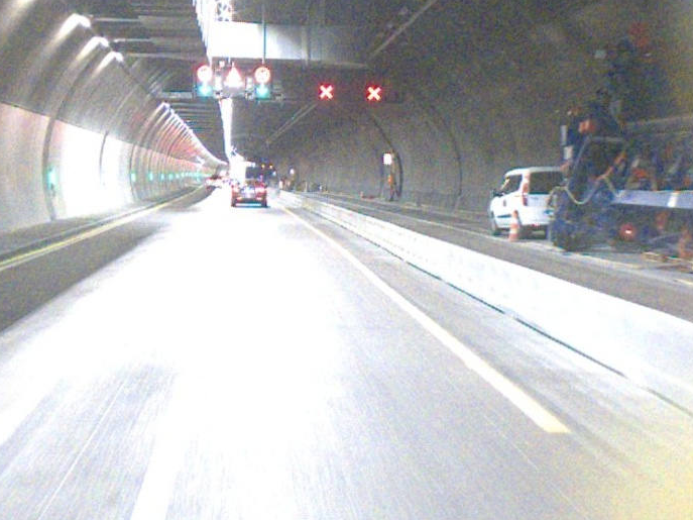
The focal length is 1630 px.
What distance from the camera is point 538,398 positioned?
38.2ft

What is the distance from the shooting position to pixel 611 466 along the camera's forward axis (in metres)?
8.89

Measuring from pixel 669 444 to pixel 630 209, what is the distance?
27.0 meters

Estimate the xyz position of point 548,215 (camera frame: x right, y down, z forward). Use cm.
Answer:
(531, -111, 4327)

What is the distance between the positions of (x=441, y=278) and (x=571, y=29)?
2058 cm

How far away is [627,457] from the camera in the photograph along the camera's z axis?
9311 mm

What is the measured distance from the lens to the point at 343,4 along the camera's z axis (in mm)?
57347

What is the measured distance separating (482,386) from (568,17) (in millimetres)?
32561

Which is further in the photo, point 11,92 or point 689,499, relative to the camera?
point 11,92

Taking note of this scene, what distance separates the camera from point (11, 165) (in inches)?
1639

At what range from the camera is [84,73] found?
5028cm

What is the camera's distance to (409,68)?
75.8 metres

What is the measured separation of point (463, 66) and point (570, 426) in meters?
53.8

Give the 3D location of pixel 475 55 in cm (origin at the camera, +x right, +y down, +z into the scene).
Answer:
(472, -712, 5939)

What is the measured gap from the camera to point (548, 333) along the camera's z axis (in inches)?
650

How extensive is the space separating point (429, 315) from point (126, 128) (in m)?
61.4

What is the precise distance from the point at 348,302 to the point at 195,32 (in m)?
26.2

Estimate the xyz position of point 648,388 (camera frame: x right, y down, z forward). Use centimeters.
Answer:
(226, 91, 1237)

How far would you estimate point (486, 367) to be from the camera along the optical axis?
13.5 metres
